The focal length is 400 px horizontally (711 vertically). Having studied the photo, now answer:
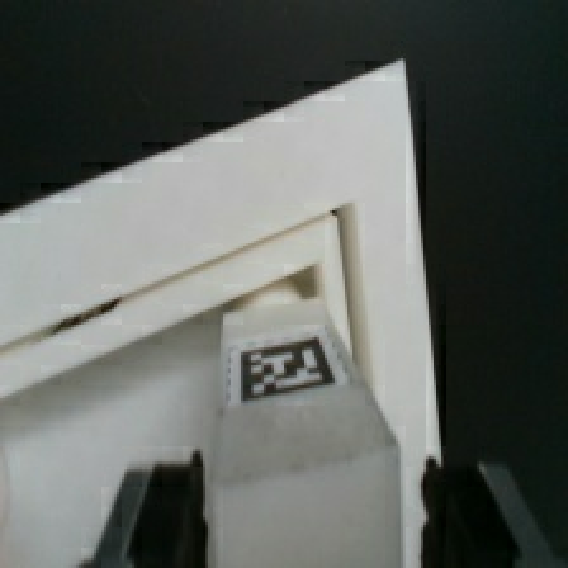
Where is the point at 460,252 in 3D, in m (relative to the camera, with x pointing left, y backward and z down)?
(-0.067, -0.156, -0.006)

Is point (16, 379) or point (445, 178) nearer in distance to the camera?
point (16, 379)

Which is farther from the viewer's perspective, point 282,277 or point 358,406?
point 282,277

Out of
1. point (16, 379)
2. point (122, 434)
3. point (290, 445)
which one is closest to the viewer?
point (290, 445)

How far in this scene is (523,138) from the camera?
15.5cm

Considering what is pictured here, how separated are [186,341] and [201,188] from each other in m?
0.043

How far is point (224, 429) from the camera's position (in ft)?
0.239

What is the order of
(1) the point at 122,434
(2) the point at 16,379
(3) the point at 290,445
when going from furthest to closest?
(1) the point at 122,434 → (2) the point at 16,379 → (3) the point at 290,445

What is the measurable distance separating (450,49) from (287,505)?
125 mm

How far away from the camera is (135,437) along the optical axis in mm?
147

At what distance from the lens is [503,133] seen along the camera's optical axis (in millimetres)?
154

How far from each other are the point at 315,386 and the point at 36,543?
0.124m

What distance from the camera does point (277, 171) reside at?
0.117m

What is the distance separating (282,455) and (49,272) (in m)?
0.083

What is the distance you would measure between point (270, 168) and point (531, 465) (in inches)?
5.34

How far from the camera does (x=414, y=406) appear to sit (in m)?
0.130

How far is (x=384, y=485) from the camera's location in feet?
0.208

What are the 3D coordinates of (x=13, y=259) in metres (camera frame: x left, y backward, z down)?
(0.076, -0.111, -0.003)

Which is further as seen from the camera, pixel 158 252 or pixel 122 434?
pixel 122 434

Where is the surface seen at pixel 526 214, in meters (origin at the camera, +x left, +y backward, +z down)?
(-0.093, -0.158, -0.014)

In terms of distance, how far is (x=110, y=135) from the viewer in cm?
13.7

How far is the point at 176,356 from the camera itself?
0.146 meters

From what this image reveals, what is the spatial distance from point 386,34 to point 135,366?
0.113 metres
